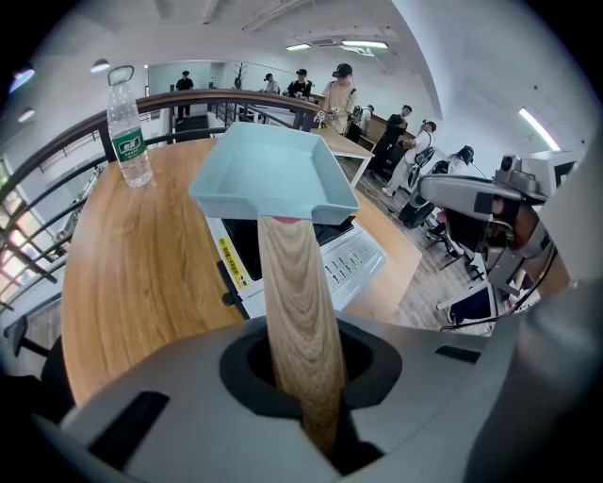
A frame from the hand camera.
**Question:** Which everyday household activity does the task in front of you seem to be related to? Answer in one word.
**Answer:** Cooking

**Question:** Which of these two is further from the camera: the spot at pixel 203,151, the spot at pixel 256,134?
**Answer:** spot at pixel 203,151

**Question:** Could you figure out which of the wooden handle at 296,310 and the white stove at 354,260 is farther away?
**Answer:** white stove

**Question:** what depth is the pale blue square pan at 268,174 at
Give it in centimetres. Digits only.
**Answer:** 17.9

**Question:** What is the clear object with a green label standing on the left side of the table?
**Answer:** Bottle

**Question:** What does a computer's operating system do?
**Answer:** It manages the computer's hardware and lets other programs run on it.

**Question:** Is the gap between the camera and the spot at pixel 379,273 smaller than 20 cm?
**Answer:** No

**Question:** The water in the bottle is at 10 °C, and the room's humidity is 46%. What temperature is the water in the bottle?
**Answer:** The water in the bottle is at 10 °C.

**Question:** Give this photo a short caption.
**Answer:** Robot gripper holding a pale blue pan

